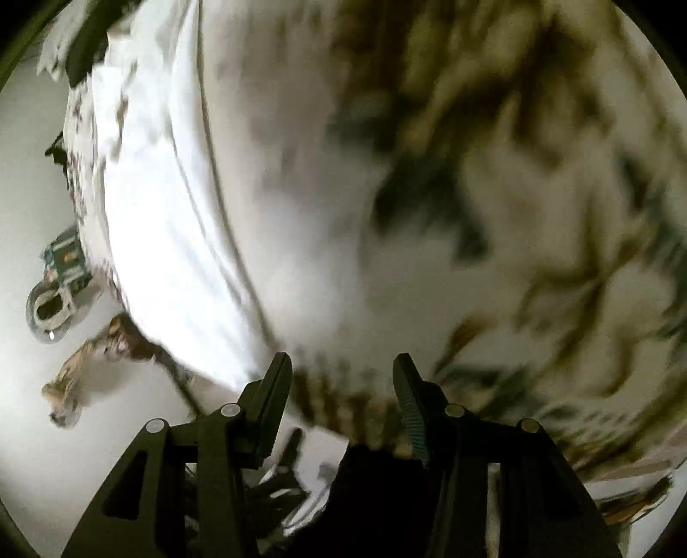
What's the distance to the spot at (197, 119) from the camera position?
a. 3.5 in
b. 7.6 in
b

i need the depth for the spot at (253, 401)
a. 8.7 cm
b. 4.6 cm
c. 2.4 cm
a

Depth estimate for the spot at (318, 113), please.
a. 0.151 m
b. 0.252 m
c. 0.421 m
a

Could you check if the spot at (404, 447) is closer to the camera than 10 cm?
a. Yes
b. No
b

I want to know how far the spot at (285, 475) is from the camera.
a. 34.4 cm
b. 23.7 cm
b

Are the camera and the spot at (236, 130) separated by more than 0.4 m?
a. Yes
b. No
b

